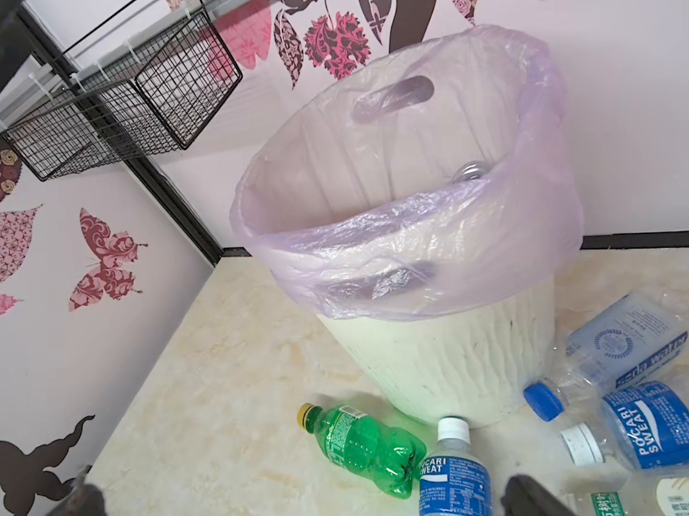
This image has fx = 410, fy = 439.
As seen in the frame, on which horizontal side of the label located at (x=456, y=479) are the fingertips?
left
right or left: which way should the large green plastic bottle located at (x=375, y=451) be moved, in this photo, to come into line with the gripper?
left
